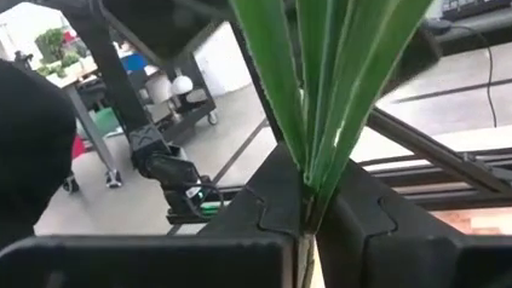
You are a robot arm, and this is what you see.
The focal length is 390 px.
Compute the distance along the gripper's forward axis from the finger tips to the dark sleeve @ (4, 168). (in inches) approximately 10.8in
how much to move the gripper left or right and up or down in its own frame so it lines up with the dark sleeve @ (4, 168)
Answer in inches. 11.8in left and 7.1in down
